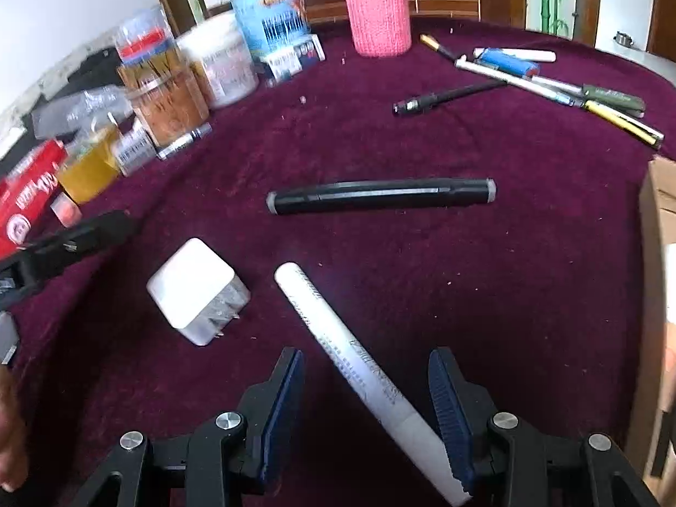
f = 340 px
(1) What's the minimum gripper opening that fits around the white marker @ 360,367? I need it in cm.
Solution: 1.4 cm.
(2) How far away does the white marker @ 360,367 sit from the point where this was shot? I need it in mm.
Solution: 137 mm.
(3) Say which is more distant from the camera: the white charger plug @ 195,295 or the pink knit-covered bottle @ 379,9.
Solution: The pink knit-covered bottle.
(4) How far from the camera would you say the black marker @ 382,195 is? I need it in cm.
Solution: 19.9 cm.
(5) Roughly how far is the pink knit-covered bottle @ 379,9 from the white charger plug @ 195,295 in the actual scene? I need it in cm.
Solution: 37.6 cm.
